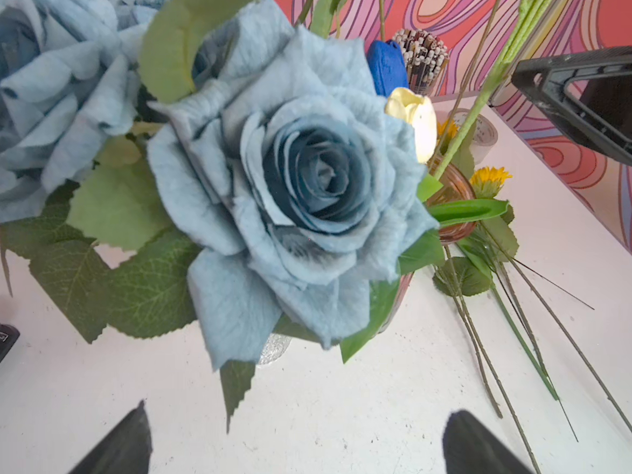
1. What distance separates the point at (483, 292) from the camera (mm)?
It's about 505 mm away.
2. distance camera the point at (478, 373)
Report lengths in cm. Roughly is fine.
Maybe 47 cm.
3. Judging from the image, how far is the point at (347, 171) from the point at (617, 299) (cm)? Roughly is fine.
About 67 cm.
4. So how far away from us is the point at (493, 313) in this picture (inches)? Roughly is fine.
21 in.
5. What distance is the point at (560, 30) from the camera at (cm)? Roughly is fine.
The point at (560, 30) sits about 73 cm away.
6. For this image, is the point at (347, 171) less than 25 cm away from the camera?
yep
